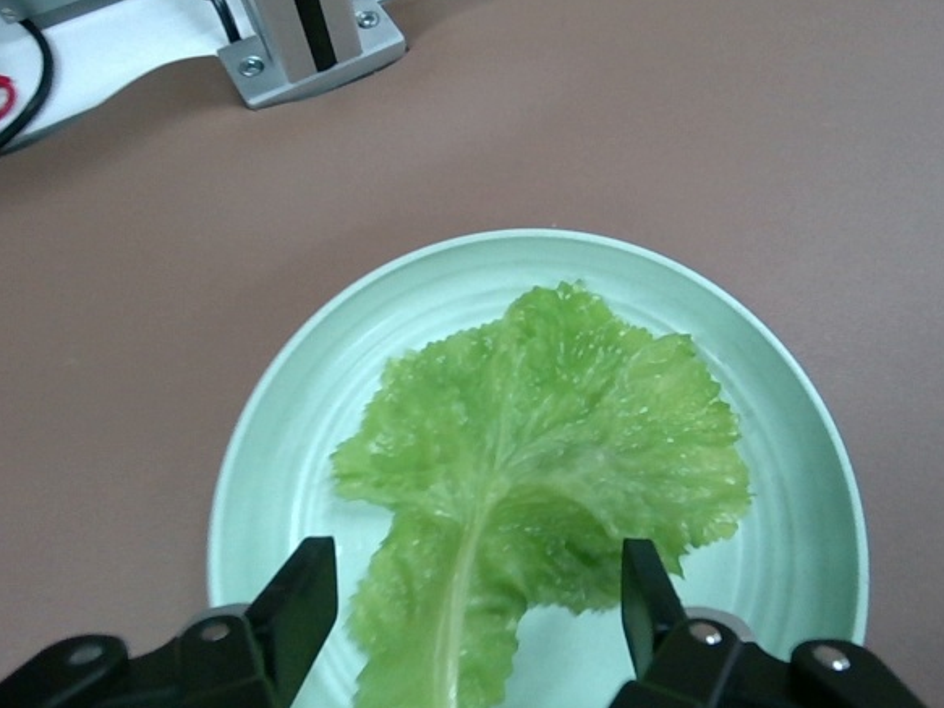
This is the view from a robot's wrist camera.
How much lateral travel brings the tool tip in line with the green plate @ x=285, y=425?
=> Left: 0.066 m.
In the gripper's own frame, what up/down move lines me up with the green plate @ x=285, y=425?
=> Up: 0.033 m.
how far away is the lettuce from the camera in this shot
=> 0.193 m.
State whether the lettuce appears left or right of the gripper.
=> Right.
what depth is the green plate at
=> 0.208 m.
